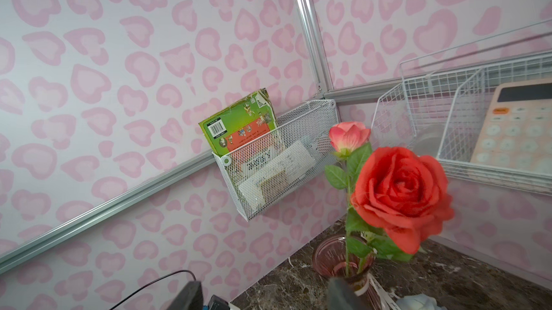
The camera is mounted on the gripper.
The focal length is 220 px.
1. Side of the pale blue-white rose with respect to the end effector: left or right?
Right.
2. how far do I still have to push forward to be even with the pale blue-white rose
Give it in inches.
7 inches.
3. Up or down, in the image from the gripper's camera, to point the fingers at the pale blue-white rose?
Down.
